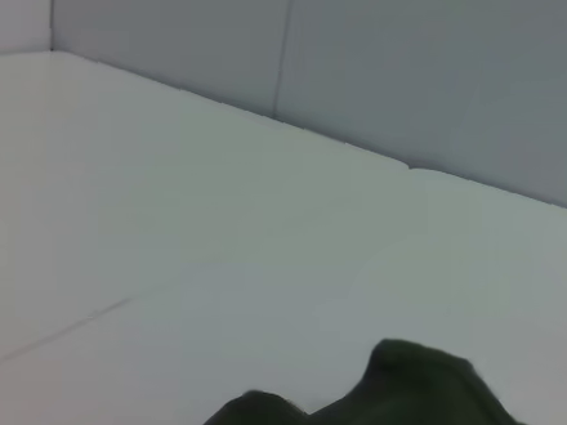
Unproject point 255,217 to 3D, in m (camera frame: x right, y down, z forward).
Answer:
(-0.024, 0.004, 0.685)

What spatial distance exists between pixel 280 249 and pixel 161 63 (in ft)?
1.68

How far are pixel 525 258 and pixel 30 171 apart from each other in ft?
1.45

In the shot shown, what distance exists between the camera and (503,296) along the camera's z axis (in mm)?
606

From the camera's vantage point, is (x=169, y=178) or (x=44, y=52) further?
(x=44, y=52)

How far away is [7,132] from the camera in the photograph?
79.0 centimetres

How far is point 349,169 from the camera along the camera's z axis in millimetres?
846

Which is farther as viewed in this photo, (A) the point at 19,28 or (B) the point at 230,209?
(A) the point at 19,28

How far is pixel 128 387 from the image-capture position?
0.43 meters

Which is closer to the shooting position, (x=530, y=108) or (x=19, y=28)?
(x=530, y=108)

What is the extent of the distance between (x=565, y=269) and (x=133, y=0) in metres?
0.66

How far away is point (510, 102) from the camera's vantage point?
2.713ft

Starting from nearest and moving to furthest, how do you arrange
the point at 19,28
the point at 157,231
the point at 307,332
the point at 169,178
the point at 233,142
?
the point at 307,332 < the point at 157,231 < the point at 169,178 < the point at 233,142 < the point at 19,28

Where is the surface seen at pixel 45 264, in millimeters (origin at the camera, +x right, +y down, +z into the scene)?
(-166, 37, 544)

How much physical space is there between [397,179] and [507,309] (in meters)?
0.27

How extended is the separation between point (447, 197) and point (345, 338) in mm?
334

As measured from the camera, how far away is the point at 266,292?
0.56 m

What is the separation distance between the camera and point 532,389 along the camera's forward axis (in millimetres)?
490

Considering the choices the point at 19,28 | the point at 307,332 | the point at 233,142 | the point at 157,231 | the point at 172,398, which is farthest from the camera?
the point at 19,28

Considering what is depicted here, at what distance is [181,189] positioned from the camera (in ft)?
2.35

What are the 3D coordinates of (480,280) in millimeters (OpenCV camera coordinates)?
(156, 54, 631)

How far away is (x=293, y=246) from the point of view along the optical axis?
2.090 ft

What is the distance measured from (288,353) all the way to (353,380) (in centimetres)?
4.5
